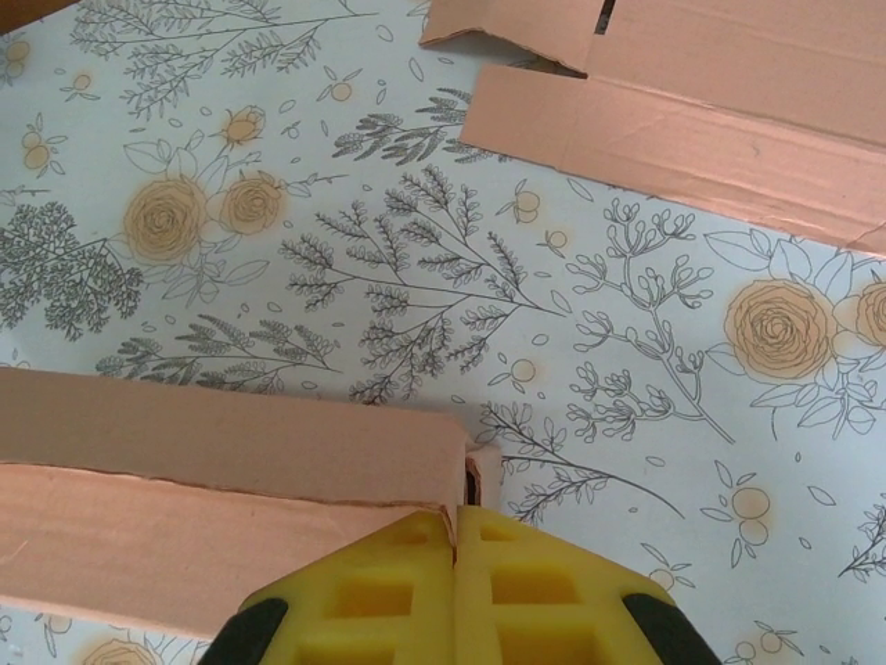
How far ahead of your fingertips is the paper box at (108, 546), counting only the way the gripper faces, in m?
0.010
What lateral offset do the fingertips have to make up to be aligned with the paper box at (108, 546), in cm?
6.9 to the left
